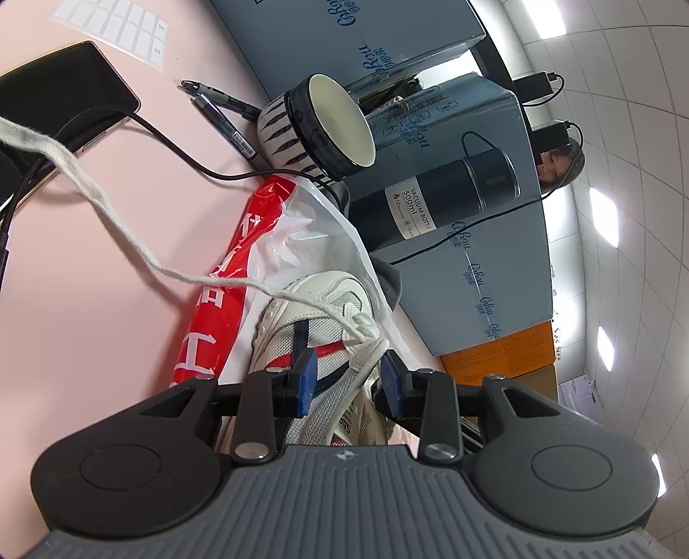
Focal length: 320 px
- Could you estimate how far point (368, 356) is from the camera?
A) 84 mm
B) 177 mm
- B)
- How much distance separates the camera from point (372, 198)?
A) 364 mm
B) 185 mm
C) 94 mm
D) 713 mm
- A)
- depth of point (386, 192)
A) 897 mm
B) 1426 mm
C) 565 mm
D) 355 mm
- D)
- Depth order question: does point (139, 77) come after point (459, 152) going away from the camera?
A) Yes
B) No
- B)
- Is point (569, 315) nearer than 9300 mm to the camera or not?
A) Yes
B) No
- A)
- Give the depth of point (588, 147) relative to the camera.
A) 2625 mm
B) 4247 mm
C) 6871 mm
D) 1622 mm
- A)
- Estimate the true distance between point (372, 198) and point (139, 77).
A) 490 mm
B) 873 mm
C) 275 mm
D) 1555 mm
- C)
